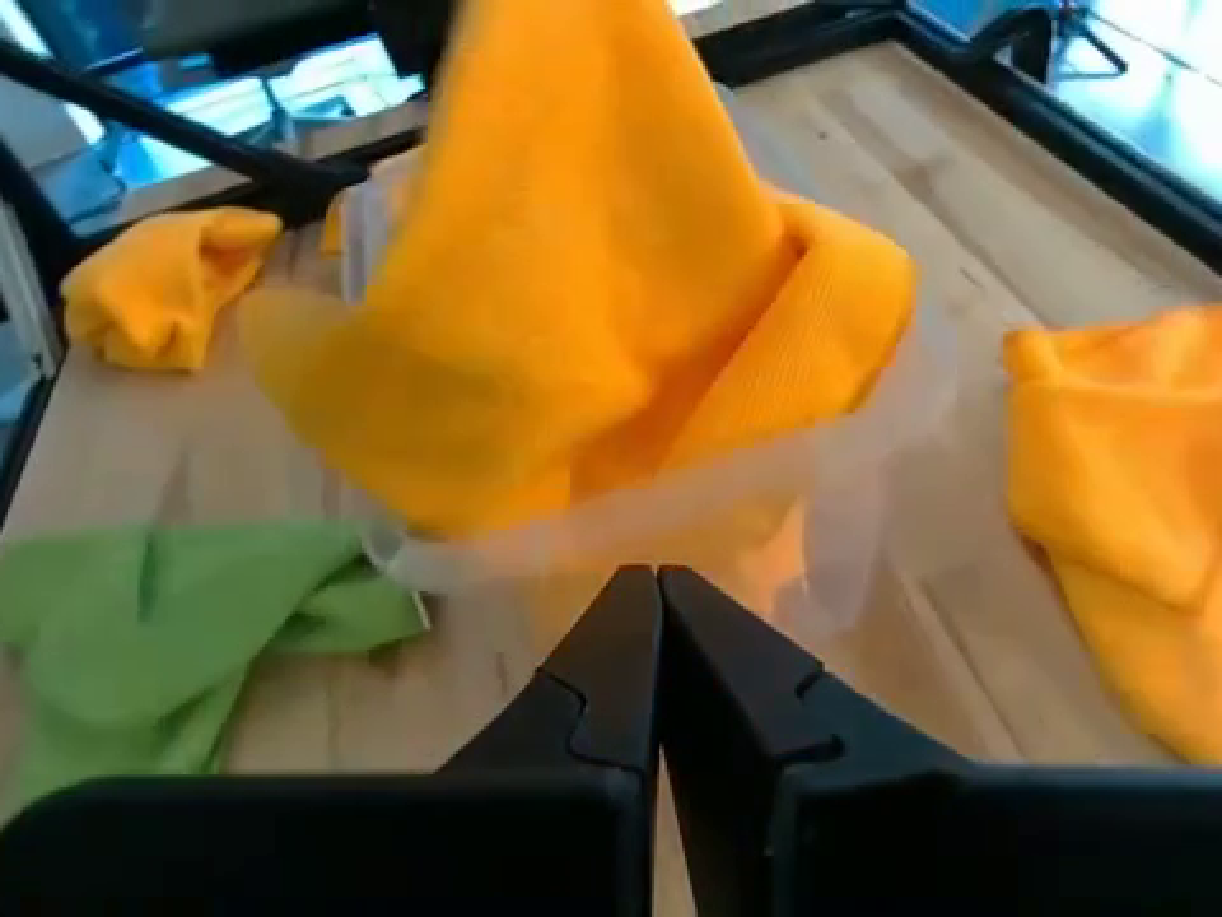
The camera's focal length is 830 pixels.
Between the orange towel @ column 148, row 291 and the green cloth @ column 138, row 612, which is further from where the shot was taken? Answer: the orange towel
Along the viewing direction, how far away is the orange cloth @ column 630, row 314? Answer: about 232 millimeters
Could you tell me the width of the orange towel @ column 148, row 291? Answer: about 91 millimeters
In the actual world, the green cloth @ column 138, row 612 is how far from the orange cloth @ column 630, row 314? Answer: about 279 millimeters
